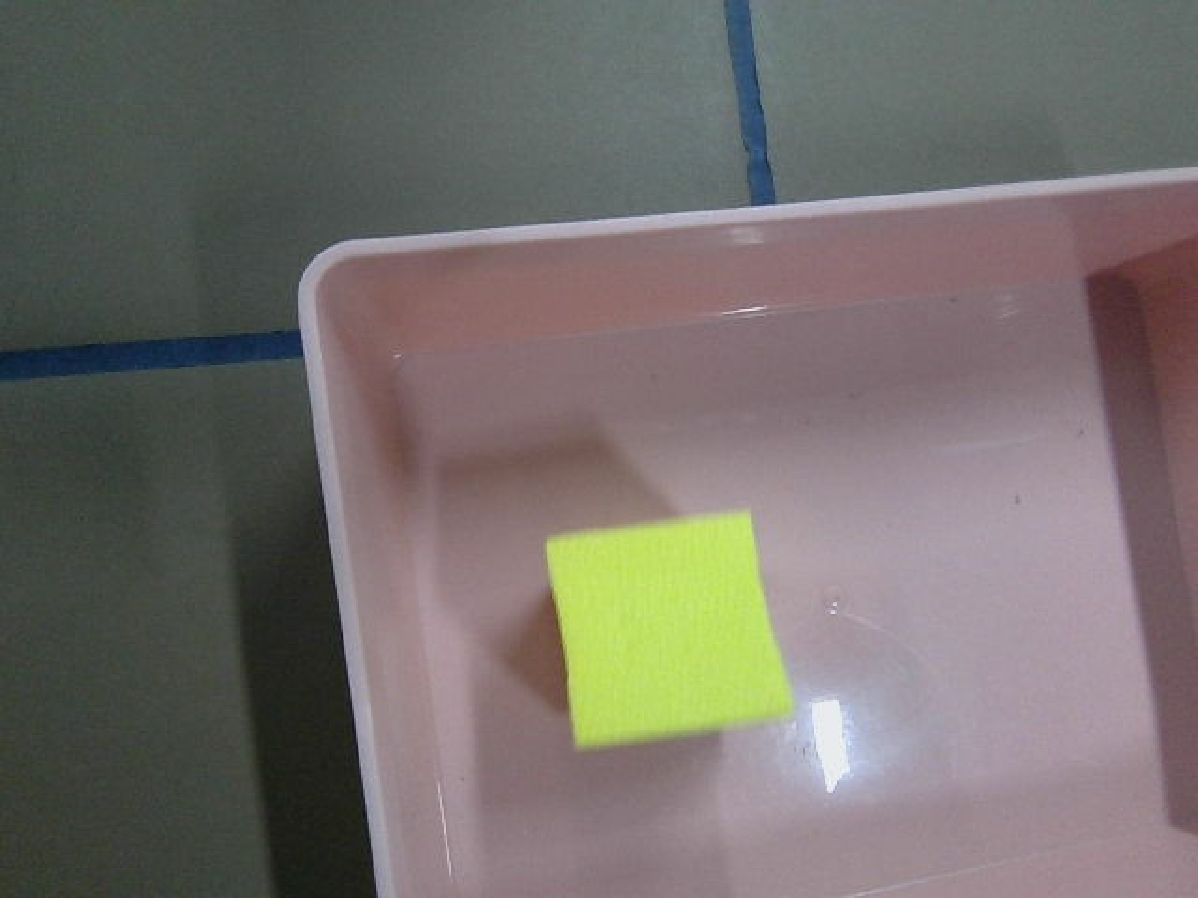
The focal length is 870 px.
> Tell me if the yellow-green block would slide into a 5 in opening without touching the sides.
yes
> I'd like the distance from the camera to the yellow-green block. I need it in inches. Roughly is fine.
The yellow-green block appears at a camera distance of 10 in.
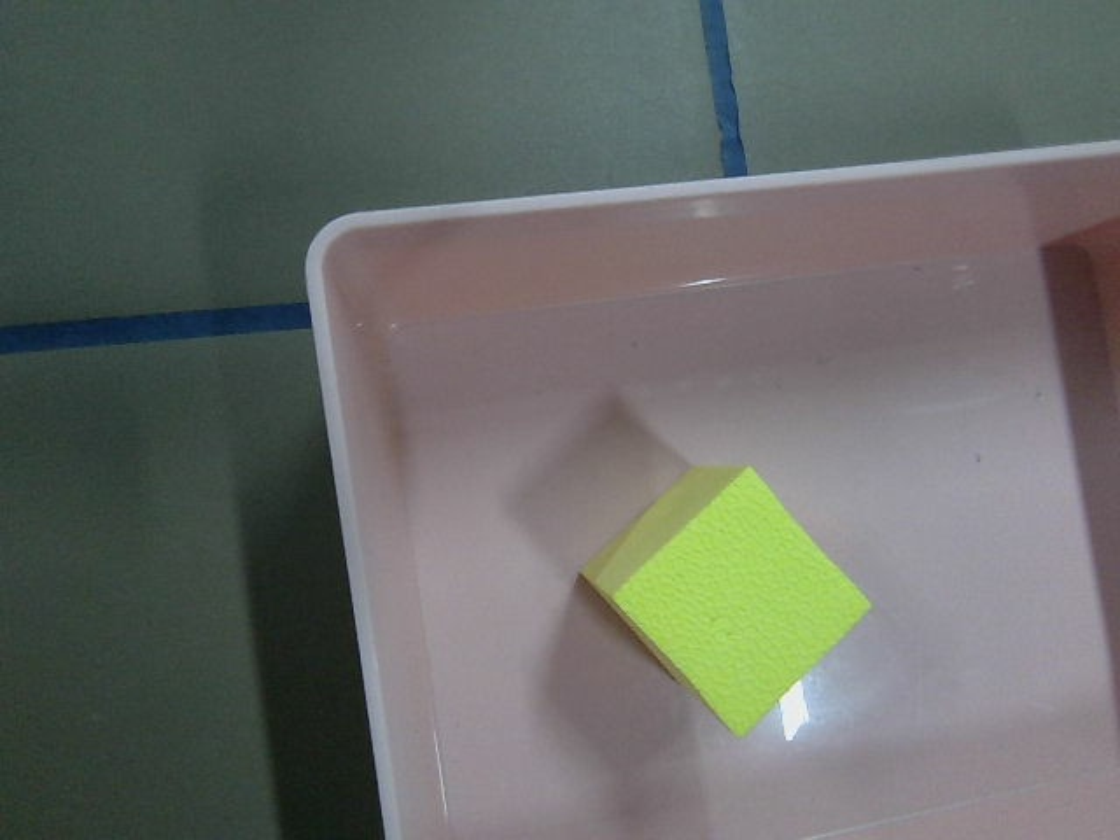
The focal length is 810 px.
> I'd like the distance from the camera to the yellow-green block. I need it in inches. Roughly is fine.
The yellow-green block appears at a camera distance of 10 in.
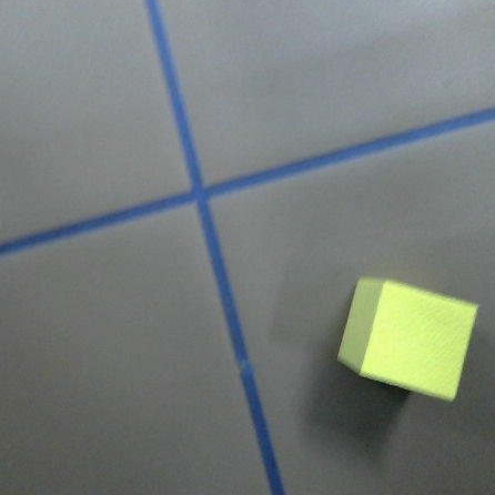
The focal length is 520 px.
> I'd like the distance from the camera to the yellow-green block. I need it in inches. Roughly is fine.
The yellow-green block appears at a camera distance of 13 in.
